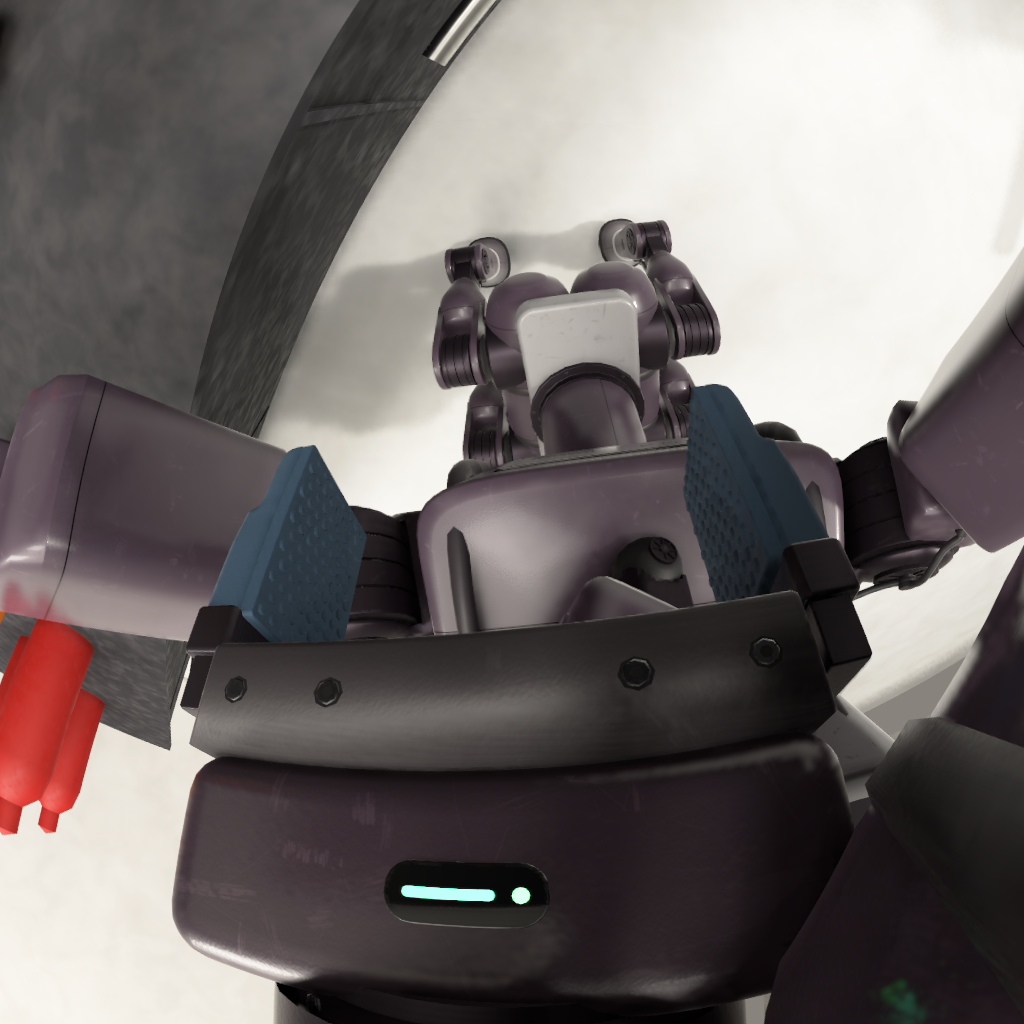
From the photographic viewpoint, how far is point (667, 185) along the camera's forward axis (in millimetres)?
1025

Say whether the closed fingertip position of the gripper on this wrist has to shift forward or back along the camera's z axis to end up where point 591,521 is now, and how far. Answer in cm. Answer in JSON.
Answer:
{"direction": "forward", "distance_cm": 19.4}

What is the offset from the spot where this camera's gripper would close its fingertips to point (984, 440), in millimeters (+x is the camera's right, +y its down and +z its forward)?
(244, -25, 43)

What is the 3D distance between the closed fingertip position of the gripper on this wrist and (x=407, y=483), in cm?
169.8

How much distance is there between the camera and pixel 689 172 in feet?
3.26

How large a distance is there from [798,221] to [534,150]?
28.99 inches

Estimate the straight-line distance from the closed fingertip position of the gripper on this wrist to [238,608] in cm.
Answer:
7.5

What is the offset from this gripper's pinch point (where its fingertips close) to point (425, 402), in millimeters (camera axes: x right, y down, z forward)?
(-270, -331, 1396)

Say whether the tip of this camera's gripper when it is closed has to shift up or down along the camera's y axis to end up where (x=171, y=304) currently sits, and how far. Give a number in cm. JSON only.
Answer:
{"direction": "up", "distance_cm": 17.8}

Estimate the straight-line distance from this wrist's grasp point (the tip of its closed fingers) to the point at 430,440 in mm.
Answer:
1550

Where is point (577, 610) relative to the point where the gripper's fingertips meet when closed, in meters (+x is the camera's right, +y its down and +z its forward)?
(0.030, 0.054, 0.082)

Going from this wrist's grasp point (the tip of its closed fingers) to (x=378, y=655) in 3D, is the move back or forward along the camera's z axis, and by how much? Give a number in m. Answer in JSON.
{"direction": "back", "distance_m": 0.062}

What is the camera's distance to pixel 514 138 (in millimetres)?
952

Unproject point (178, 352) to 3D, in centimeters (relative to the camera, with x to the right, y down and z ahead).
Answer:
(-32.2, -15.4, 39.3)

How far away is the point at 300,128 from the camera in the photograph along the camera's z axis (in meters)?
0.35

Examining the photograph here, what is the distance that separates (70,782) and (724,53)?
2783mm

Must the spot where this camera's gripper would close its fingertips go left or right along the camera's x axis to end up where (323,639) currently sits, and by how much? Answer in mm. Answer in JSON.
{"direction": "left", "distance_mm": 45}

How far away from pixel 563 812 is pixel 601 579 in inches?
6.97

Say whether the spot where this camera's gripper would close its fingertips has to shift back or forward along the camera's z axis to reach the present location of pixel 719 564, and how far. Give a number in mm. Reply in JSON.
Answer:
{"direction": "back", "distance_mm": 24}

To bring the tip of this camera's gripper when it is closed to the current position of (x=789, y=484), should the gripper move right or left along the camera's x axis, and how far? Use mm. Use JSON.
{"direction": "right", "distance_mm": 53}
